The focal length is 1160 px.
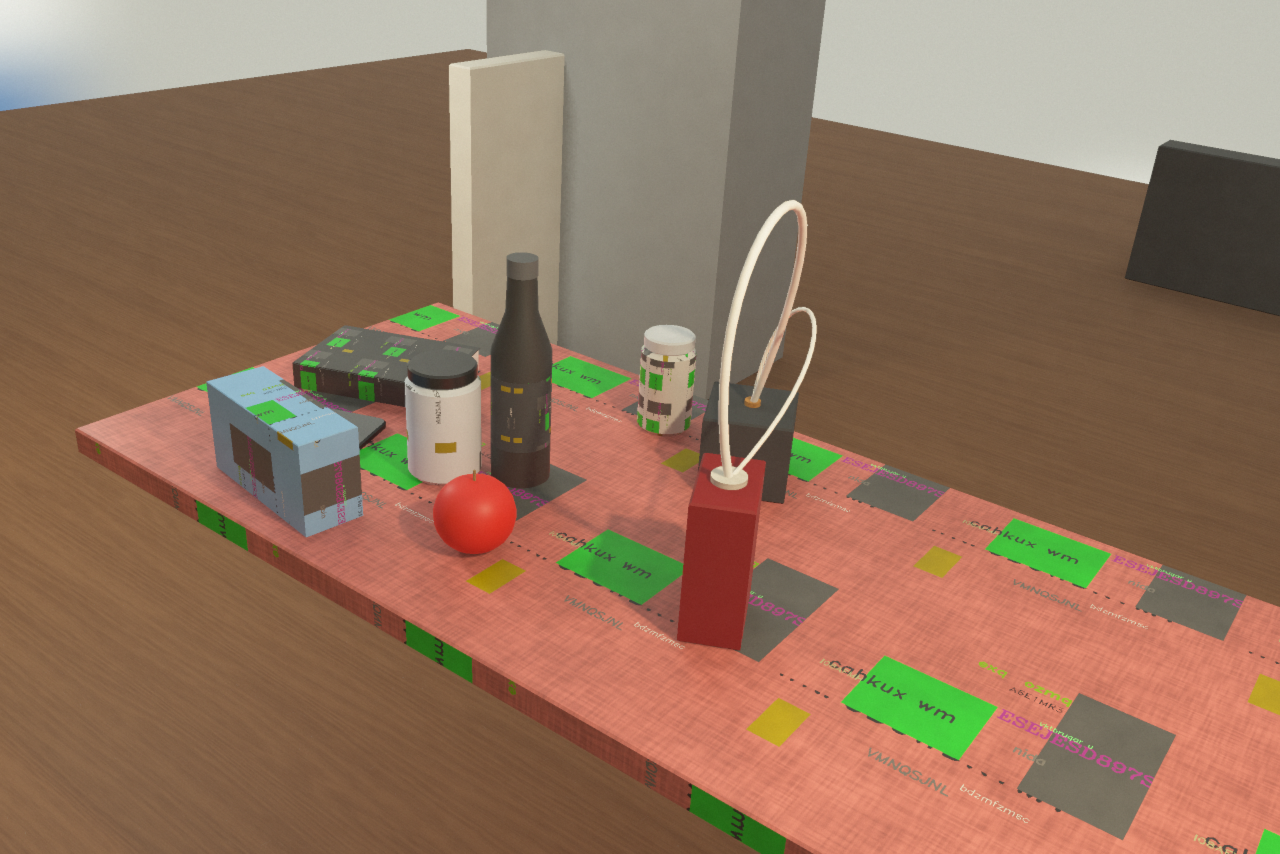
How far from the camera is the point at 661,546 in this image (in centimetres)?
107.8

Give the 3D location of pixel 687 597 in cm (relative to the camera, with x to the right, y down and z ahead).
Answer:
(3.8, 13.7, 92.9)

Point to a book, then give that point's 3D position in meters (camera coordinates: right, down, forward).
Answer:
(365, 364), at (-0.314, -0.072, 1.328)

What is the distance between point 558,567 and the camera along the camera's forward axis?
1.038 metres

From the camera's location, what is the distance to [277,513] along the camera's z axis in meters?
1.087

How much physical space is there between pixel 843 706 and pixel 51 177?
4.143m

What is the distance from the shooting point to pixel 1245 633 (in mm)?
1006

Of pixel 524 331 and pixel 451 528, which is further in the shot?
pixel 524 331

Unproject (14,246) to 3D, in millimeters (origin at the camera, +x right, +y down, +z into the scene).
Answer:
(-1891, -546, 3506)

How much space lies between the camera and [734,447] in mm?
1140

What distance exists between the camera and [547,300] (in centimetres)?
294.7

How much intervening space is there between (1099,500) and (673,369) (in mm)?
1575

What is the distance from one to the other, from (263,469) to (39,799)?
0.817 meters

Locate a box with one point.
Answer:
[286, 449]

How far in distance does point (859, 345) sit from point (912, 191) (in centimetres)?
172.8

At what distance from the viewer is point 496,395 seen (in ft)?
3.682

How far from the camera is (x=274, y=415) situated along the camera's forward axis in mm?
1063

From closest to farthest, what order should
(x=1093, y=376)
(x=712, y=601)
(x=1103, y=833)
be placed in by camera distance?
(x=1103, y=833)
(x=712, y=601)
(x=1093, y=376)

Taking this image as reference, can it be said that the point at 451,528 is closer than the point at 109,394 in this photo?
Yes
